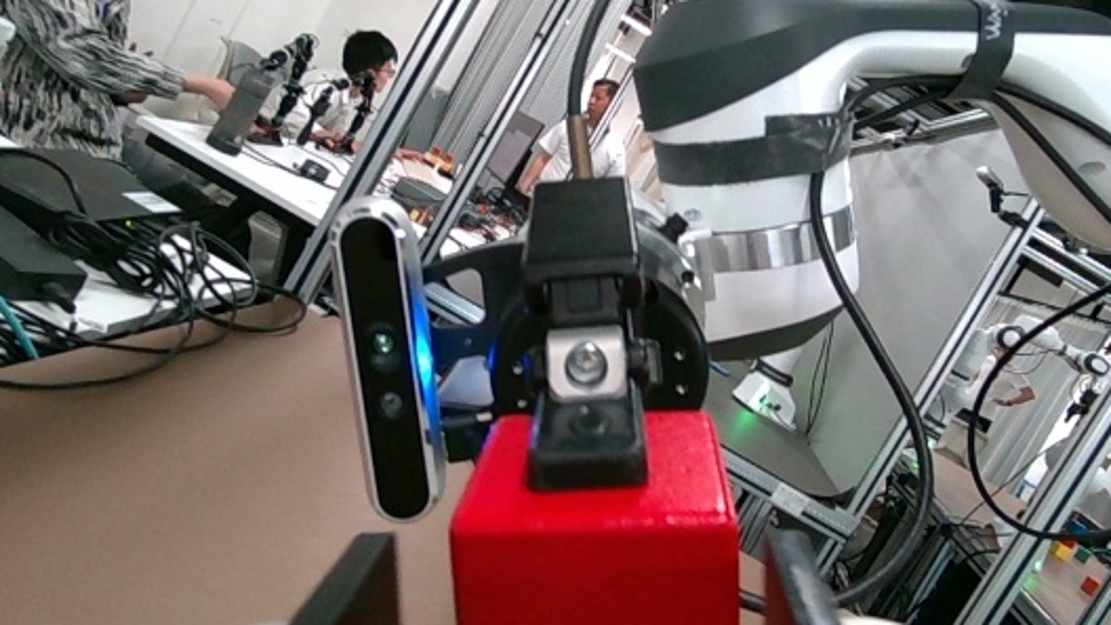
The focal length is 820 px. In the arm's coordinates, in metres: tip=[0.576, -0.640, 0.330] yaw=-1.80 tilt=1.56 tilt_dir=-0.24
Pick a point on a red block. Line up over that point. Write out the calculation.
Red block: pixel (594, 592)
Going straight down, the gripper lands at: (580, 563)
Offset right in the picture ≈ 0.002 m
Offset up in the picture ≈ -0.016 m
Picture right, in the arm's axes = (cos(yaw), sin(yaw)) = (cos(-1.80), sin(-1.80)) = (-0.227, -0.974)
Picture up, in the arm's axes = (-sin(yaw), cos(yaw)) = (0.974, -0.227)
Move = offset right × picture right + offset up × picture up = 0.002 × (-0.227, -0.974) + (-0.016) × (0.974, -0.227) = (-0.016, 0.002) m
Goal = tip + move = (0.576, -0.640) + (-0.016, 0.002) = (0.560, -0.638) m
Length of the move = √((-0.016)² + 0.002²) = 0.016 m
Lined up before the move (within 0.02 m)? 0.016 < 0.02, so yes
